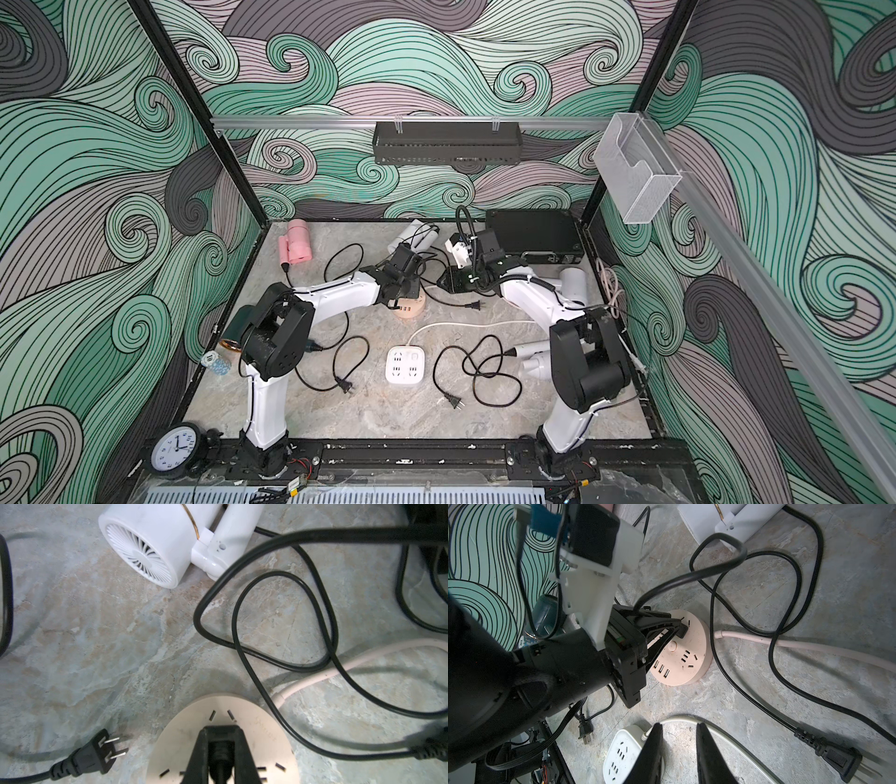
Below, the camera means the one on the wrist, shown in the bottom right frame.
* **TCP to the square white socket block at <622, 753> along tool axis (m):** 0.090
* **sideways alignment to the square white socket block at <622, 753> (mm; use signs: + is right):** -88
